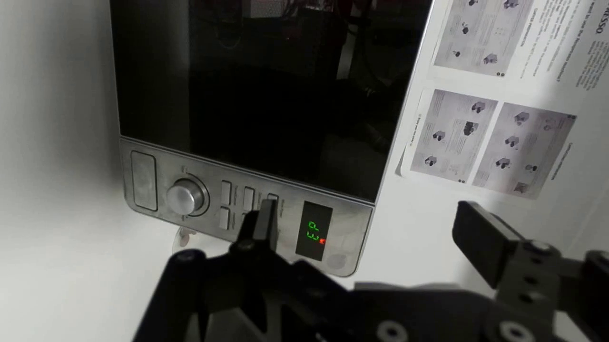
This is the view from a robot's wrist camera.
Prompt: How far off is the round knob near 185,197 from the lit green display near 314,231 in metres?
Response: 0.118

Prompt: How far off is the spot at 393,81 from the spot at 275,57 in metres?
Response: 0.087

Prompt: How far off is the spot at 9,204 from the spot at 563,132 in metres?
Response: 0.758

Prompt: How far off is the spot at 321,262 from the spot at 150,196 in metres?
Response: 0.178

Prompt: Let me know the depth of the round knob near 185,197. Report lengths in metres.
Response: 0.307

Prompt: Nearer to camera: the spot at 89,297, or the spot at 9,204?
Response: spot at 9,204

